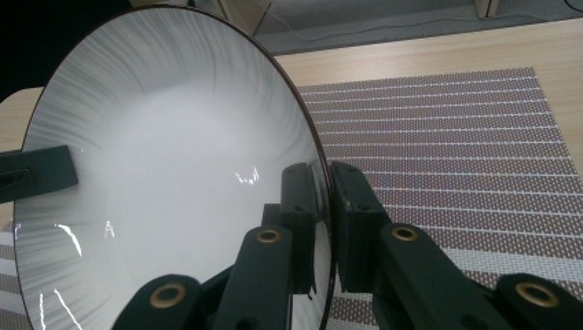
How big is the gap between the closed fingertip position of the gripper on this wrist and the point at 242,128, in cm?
5.8

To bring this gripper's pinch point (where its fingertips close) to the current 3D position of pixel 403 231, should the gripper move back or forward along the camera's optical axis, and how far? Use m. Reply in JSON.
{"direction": "back", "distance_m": 0.043}

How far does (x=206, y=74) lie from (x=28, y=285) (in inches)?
6.05

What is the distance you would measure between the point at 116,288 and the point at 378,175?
0.586 ft

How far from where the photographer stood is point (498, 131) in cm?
20.3

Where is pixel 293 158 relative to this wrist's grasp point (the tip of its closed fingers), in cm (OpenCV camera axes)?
(-0.8, -0.9, 1.7)

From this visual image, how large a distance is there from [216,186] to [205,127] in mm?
33

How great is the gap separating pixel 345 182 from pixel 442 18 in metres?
1.634

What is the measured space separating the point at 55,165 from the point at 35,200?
0.028m

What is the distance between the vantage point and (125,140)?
175 millimetres

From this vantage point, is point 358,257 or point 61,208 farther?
point 61,208

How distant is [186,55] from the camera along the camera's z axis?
5.66 inches

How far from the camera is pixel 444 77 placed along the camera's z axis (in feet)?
0.811

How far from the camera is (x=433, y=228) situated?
0.175 meters

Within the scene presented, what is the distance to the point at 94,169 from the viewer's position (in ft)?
0.578

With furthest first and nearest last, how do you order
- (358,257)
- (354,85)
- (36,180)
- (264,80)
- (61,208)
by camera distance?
(354,85)
(61,208)
(36,180)
(264,80)
(358,257)

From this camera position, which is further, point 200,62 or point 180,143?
point 180,143

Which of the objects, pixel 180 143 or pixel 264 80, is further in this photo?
pixel 180 143

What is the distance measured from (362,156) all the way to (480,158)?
0.250ft

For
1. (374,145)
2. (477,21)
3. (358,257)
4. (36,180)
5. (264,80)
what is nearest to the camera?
(358,257)

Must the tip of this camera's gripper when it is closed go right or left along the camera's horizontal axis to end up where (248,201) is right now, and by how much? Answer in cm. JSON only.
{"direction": "left", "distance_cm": 3.1}

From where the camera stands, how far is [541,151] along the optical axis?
186mm

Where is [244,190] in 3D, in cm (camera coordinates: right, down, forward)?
(-2.5, 1.4, 16.0)

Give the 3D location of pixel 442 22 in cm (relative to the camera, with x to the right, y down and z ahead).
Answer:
(70.0, -66.0, 137.6)

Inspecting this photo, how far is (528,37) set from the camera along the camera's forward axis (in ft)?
0.821

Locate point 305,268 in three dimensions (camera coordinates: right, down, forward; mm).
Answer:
(4, 26, 76)

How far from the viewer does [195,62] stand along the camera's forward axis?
146 millimetres
